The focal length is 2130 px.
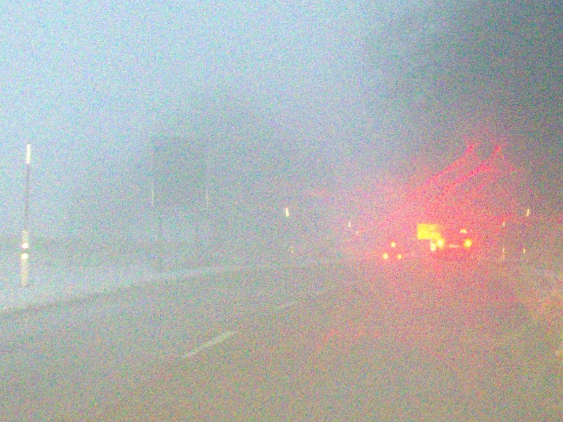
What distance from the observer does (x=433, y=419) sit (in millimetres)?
13917

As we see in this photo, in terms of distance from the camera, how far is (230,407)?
1465 centimetres

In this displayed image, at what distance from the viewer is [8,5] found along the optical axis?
1041 inches

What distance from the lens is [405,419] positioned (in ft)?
45.0

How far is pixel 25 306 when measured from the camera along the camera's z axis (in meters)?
27.6

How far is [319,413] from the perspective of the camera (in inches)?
556

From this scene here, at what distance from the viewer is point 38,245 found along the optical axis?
33258mm

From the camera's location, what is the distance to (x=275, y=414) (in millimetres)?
14320
